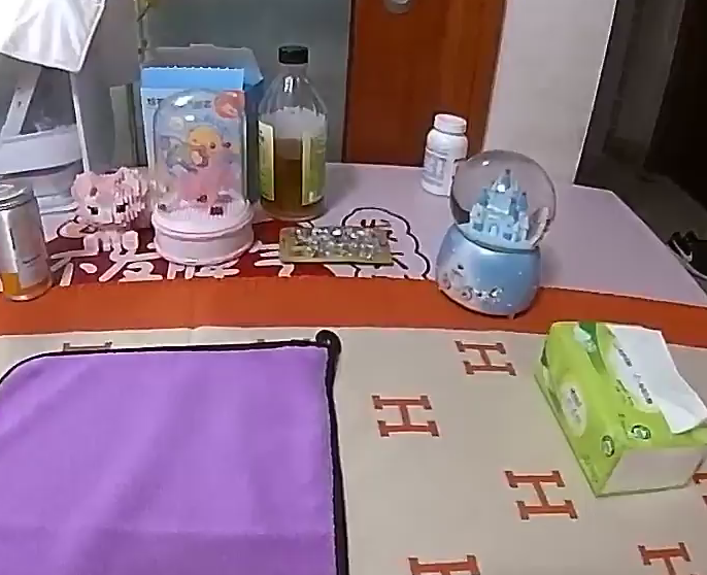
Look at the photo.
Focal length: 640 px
**What's the camera's distance to pixel (10,416)? I need it in m. Leave out the unit.**
0.436

**Tell me how far into the scene pixel (407,48) sits, measured from the camera. I need it in m. Leave out the unit.**
0.825

**Work out how far pixel (94,155) is from the camera's viewpoint. I need it in m. Leave out the unit.**
0.704

**Is distance camera to pixel (222,414) smaller than 0.2 m? Return a boolean.**
False

**Tell me how far into the scene pixel (468,408) sits, measured from the camera. I need it in m. Leave out the unit.**
0.499

**Range to pixel (335,368)? I need it in m. Leave out the unit.**
0.514

